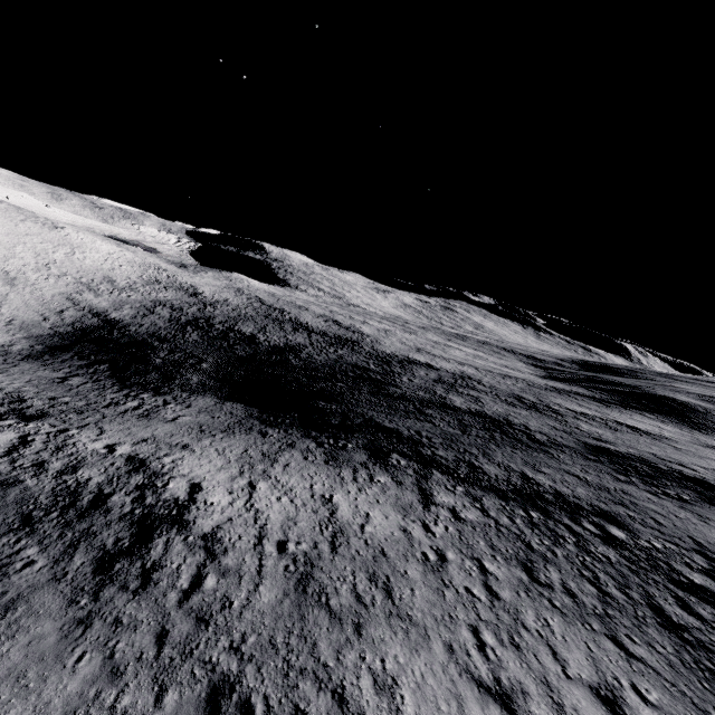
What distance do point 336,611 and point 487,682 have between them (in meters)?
4.49

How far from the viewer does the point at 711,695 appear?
10.4 meters

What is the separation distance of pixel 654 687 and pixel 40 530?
20.4 m

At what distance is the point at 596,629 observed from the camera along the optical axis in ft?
40.2

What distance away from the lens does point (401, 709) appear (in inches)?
334

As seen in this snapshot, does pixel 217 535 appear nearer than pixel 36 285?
Yes

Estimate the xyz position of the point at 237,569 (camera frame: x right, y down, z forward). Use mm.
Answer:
(-4134, 7287, 12305)

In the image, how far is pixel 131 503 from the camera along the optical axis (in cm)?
1558

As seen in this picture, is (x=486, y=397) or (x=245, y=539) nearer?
(x=245, y=539)

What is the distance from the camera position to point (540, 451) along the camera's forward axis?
103ft

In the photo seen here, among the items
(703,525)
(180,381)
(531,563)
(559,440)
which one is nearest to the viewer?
(531,563)

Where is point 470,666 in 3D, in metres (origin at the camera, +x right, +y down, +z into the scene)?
(3.17, 8.65, 10.01)

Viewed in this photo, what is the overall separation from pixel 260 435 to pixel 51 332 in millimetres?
47815

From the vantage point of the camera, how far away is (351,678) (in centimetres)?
903

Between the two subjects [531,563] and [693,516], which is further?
[693,516]

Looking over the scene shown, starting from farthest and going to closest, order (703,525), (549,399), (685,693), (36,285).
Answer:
(36,285)
(549,399)
(703,525)
(685,693)

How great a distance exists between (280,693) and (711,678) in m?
13.1

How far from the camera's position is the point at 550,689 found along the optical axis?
31.9 ft

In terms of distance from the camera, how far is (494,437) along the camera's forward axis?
3378 cm

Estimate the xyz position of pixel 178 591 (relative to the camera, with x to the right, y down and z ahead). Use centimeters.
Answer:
(-548, 716, 1093)

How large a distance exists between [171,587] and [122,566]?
1.96 meters

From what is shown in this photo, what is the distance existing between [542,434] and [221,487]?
106 feet

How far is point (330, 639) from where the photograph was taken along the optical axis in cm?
1009
